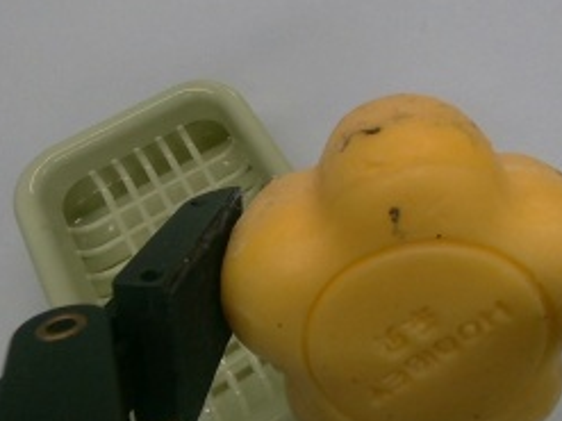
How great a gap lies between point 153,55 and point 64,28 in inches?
1.85

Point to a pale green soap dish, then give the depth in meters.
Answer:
(142, 201), 0.188 meters

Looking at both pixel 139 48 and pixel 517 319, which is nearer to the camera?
pixel 517 319

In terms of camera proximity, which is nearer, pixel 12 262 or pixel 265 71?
pixel 12 262

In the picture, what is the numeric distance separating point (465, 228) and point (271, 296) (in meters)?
0.028

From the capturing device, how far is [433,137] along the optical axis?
6.4cm

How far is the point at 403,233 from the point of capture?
63 millimetres

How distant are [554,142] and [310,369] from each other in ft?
0.569

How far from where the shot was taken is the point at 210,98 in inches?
7.22

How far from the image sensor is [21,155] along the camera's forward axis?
0.218 metres

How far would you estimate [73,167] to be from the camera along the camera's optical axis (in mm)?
181

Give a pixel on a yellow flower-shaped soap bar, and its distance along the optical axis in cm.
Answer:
(415, 283), 6.5 cm

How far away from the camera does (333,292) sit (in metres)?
0.067

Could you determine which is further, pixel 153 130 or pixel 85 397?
pixel 153 130

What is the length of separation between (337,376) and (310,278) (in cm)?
1.5

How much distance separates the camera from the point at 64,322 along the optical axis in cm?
7.2

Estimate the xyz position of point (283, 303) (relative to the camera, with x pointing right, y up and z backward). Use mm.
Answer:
(1, -13, -70)

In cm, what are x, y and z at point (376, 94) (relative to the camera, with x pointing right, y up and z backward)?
(4.2, 5.1, -21.2)

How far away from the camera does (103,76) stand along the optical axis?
230 mm
